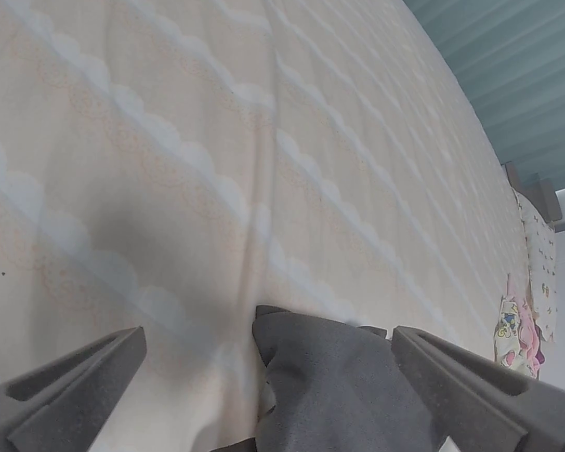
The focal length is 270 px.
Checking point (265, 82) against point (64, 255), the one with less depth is point (64, 255).
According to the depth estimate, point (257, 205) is 17 centimetres from the camera.
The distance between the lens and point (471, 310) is 40 centimetres.
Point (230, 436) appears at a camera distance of 13 centimetres.
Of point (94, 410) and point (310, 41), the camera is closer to point (94, 410).
